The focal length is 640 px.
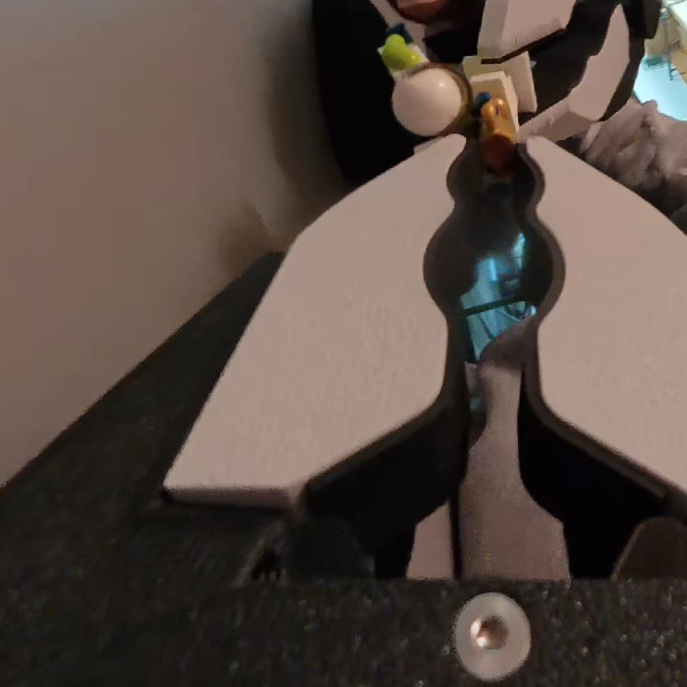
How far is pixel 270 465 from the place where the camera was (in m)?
0.073

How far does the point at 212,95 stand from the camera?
0.571ft

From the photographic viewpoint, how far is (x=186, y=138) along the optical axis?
0.158 meters

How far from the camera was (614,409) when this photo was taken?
7.0cm

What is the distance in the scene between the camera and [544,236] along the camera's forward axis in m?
0.092

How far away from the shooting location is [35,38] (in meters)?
0.122

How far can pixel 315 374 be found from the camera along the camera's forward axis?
0.081m

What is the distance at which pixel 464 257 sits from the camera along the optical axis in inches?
4.12

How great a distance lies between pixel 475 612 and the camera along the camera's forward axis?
0.185ft
